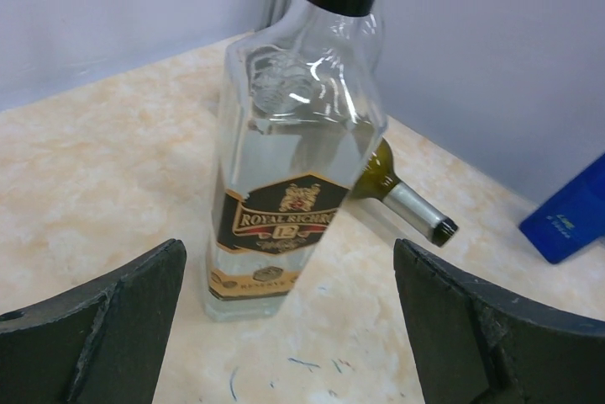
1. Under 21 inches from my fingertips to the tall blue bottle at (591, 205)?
yes
